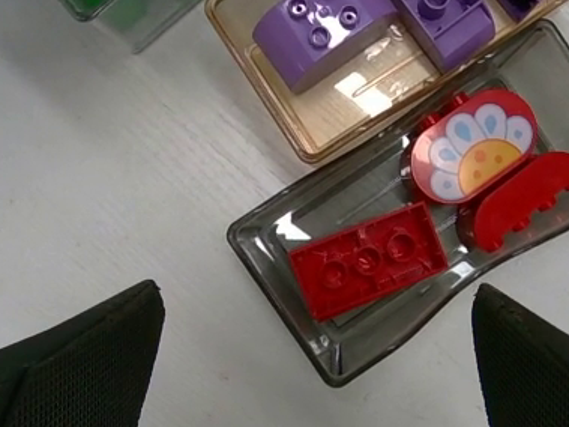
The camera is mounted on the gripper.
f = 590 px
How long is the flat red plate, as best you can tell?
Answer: About 0.064m
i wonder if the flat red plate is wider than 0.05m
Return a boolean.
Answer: False
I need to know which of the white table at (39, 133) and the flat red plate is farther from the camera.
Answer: The white table
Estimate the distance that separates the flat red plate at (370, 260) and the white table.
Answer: About 0.184m
